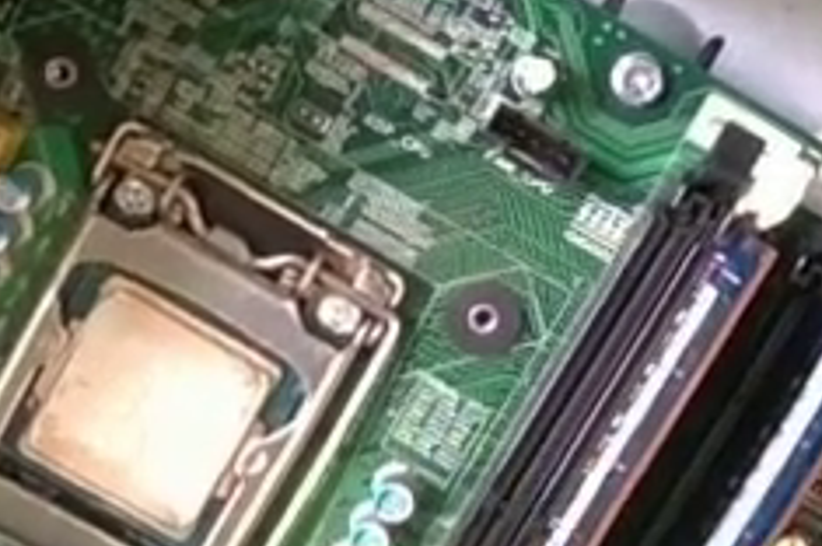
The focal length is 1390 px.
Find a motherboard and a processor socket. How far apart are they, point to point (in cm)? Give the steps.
Motherboard: pixel (92, 299), depth ≈ 21.1 cm
Processor socket: pixel (201, 355), depth ≈ 21.1 cm
Gap across the image ≈ 1.9 cm
Depth gap = 21.1 - 21.1 = 0.0 cm
Straight-line distance = √(gap across the image² + depth gap²) = √(1.9² + 0.0²) = 1.9 cm
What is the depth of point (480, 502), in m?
0.212
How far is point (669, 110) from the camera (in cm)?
21.1
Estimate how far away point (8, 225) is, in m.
0.211
